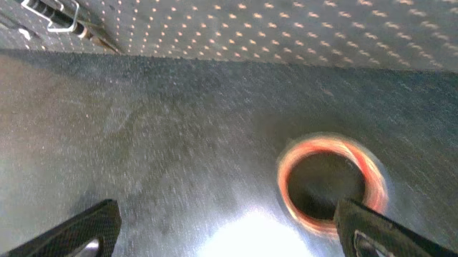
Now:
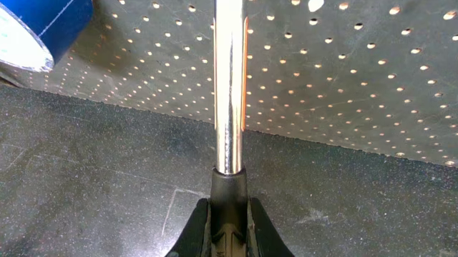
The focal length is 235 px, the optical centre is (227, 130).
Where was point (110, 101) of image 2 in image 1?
[206, 54]
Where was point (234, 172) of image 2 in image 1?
moved
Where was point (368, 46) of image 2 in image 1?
out of view
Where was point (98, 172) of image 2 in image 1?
[201, 128]
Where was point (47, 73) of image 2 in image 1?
[148, 28]
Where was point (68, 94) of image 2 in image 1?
[162, 55]
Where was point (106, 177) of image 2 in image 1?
[211, 133]
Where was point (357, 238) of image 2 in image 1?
out of view
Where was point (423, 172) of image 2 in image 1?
out of view
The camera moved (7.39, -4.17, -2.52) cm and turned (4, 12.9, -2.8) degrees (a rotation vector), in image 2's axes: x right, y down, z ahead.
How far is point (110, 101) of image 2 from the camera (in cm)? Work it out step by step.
Same point in image 1: (206, 54)
Lens distortion: small
Without the rotation = (206, 54) rotated by (-4, -12.9, 2.8) degrees = (155, 67)
Disparity in x = 155 - 110 = 45 px
Pixels from centre = 155 - 227 = -72 px
Depth = (focal length * move right - pixels from centre * move ahead) / disparity = (235 * 7.39 - (-72) * (-2.52)) / 45 = (1736.65 - 181.44) / 45 = 1555.21 / 45 = 34.6 cm
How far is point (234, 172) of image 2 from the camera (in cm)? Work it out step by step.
Same point in image 1: it moved, so can't triangulate
Estimated depth ~ 8.3 cm
